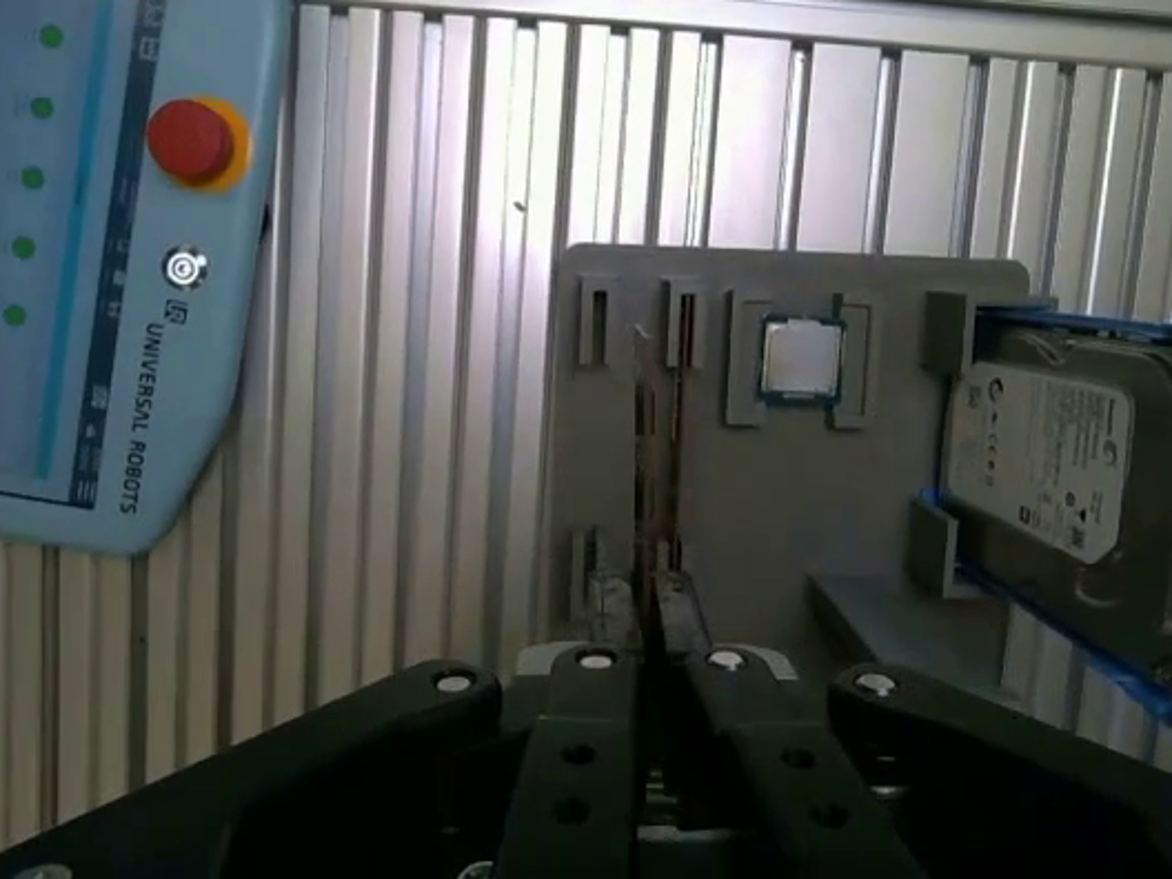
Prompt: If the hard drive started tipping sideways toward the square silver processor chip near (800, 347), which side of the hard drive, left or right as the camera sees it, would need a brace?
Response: left

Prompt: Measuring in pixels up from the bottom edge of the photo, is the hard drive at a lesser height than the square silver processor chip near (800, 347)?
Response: yes

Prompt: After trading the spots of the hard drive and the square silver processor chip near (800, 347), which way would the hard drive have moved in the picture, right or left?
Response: left

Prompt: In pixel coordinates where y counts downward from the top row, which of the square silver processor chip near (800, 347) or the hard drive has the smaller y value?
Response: the square silver processor chip

